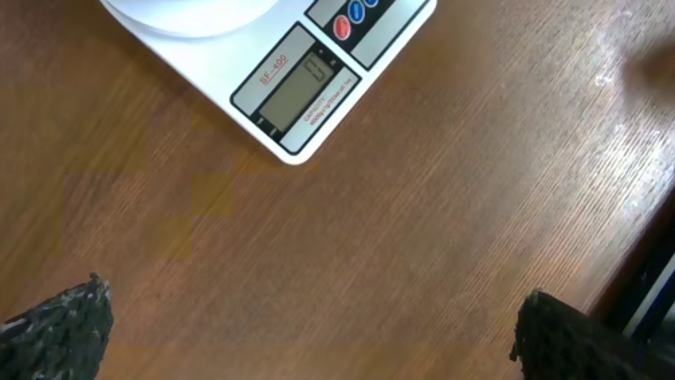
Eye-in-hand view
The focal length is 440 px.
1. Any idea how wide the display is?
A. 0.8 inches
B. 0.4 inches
A
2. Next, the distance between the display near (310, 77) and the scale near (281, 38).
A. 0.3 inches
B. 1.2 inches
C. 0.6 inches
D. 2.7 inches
B
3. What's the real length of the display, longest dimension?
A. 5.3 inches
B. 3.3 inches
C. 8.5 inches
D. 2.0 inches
D
